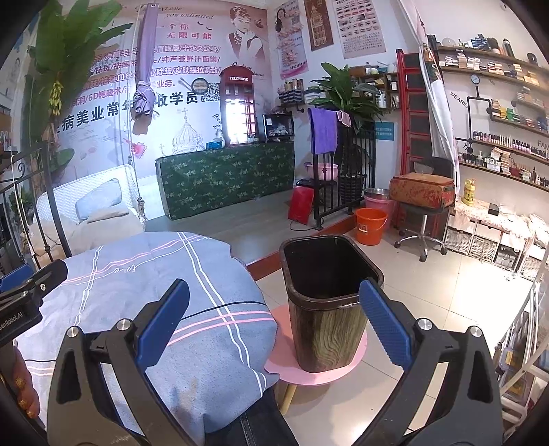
wood-grain bin (x, y): <326, 302>
the pink stool depth (cm): 45
